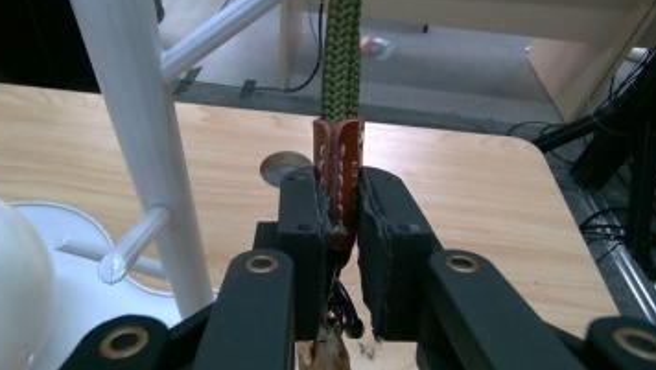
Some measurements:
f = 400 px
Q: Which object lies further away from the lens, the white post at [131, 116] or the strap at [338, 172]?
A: white post
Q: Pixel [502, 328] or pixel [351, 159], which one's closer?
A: pixel [502, 328]
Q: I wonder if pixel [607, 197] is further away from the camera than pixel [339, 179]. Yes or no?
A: yes
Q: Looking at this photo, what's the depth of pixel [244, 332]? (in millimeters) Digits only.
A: 56
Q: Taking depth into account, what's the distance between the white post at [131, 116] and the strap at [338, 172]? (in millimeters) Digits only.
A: 67
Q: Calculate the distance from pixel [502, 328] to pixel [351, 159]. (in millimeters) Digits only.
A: 49
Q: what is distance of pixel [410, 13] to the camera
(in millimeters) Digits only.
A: 1378
